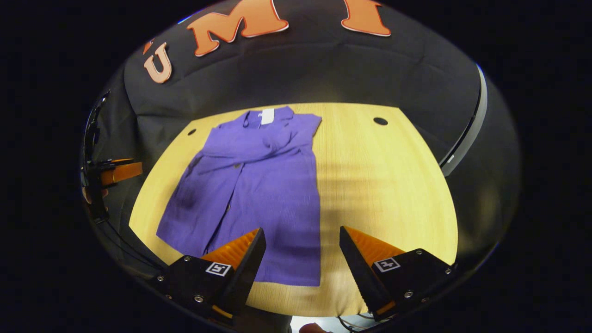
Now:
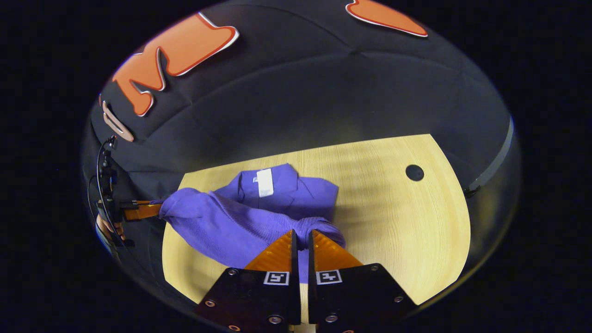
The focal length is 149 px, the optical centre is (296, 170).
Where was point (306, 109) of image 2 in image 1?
[308, 70]
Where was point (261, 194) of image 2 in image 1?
[262, 123]
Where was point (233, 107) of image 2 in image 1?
[267, 61]
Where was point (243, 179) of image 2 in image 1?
[250, 115]
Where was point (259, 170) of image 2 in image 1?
[264, 110]
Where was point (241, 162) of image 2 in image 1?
[247, 108]
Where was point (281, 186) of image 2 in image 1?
[280, 116]
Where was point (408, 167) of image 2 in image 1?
[375, 118]
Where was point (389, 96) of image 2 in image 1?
[360, 70]
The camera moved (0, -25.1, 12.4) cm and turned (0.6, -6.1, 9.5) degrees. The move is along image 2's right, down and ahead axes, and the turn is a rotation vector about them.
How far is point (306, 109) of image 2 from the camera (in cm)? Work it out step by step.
In image 1: (308, 70)
Lens distortion: too large to triangulate
Estimated depth: about 28.2 cm
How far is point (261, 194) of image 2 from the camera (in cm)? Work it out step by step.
In image 1: (262, 123)
Lens distortion: too large to triangulate
Estimated depth: about 41.1 cm
